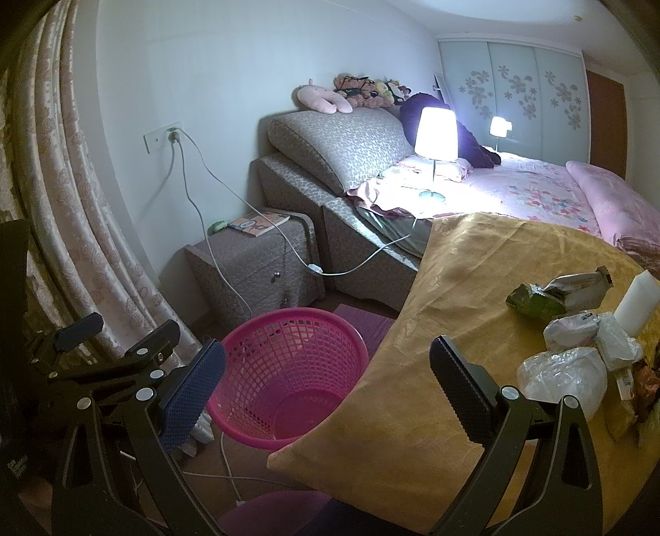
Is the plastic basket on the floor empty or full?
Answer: The basket looks empty.
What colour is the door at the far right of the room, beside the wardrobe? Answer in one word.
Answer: Brown
Find the distance between the spot at pixel column 152, row 336 and the lit lamp at pixel column 434, row 134. (in cm) Round it. Number only.
Answer: 93
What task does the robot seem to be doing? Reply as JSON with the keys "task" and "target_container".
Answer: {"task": "clearing rubbish off the table", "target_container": "pink basket"}
